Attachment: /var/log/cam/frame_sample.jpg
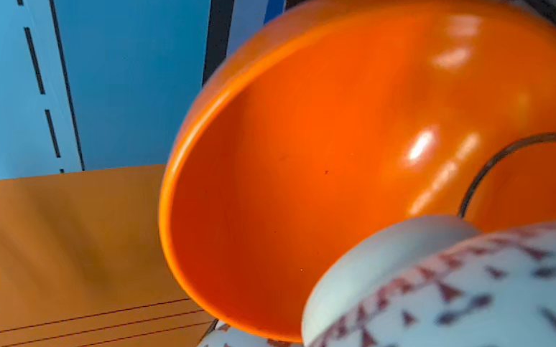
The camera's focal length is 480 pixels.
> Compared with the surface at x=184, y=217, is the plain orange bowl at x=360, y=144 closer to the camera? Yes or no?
No.
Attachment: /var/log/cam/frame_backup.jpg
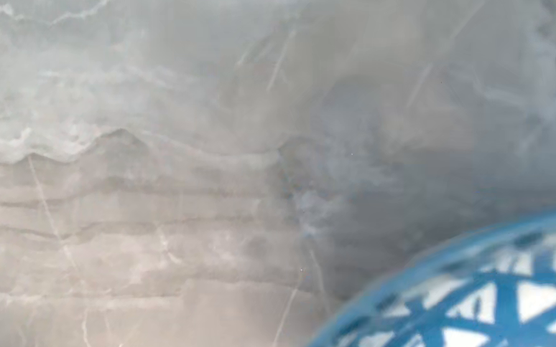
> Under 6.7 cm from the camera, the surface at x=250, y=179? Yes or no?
No.
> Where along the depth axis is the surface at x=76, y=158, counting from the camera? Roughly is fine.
Approximately 13 cm.
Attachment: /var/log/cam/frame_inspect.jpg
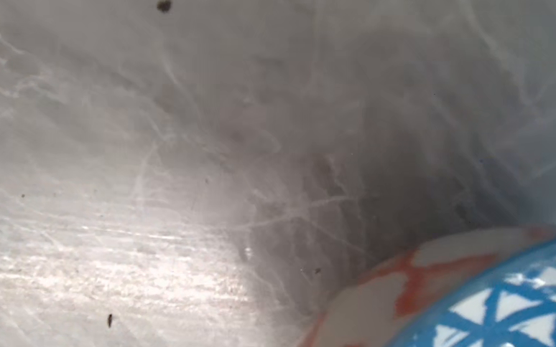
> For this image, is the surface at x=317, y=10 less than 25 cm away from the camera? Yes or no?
Yes.
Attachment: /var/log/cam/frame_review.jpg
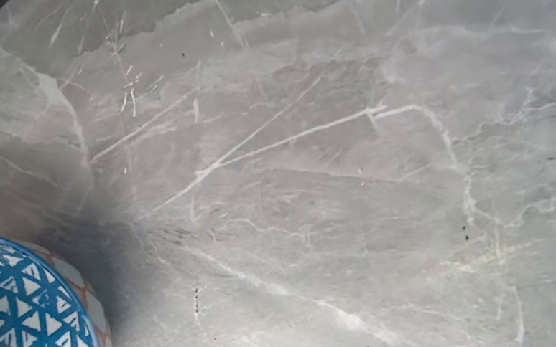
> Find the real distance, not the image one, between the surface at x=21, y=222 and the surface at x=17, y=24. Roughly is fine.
~10 cm
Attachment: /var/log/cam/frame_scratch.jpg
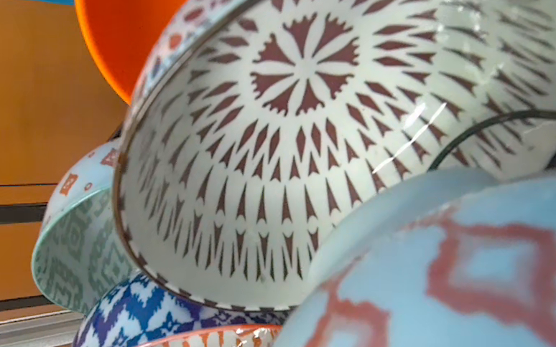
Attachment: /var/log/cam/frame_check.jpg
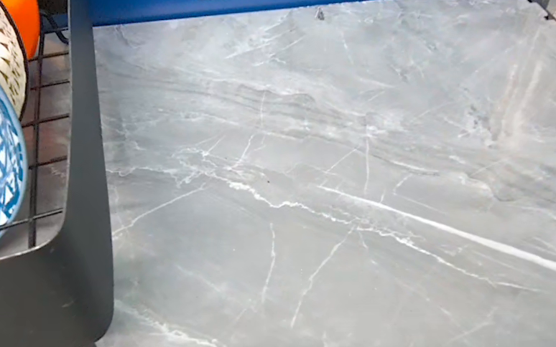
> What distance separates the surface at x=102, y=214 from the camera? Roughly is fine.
20 cm or so.
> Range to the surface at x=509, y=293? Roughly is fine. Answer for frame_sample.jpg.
The surface at x=509, y=293 sits about 6 cm away.
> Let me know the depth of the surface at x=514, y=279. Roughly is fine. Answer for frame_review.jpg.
Maybe 24 cm.
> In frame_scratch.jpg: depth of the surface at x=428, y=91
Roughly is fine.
The camera is 15 cm from the surface at x=428, y=91.
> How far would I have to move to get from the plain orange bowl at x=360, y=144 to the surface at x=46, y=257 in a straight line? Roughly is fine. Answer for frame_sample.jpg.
Approximately 27 cm.
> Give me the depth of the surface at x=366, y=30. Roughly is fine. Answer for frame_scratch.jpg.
I'd estimate 14 cm.
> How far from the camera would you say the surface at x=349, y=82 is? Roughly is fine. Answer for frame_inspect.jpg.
Around 12 cm.
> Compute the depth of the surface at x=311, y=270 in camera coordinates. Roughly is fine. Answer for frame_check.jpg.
I'd estimate 22 cm.
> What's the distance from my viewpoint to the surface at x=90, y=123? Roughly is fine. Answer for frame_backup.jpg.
Somewhere near 13 cm.
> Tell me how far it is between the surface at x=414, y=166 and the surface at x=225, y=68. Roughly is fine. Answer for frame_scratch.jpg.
roughly 7 cm
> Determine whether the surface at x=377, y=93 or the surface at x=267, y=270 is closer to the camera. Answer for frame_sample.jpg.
The surface at x=377, y=93.
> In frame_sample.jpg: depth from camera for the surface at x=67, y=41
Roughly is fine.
I'd estimate 21 cm.
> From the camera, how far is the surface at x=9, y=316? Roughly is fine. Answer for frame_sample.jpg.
Its depth is about 38 cm.
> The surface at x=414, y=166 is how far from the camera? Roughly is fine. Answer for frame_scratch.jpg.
Somewhere near 16 cm.
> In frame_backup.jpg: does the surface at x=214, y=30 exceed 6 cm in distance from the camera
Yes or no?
Yes.
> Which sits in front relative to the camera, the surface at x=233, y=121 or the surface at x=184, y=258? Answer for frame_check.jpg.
That would be the surface at x=184, y=258.
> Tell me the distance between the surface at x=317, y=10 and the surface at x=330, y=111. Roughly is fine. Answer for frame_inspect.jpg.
2 cm or so.
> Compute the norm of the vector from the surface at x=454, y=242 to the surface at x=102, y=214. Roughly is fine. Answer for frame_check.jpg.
They're about 16 cm apart.
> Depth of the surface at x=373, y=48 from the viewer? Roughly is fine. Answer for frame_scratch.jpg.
Its depth is about 15 cm.
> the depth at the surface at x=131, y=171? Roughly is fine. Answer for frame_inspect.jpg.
That's 12 cm.
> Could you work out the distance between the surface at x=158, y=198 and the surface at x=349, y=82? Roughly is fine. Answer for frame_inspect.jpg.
roughly 5 cm
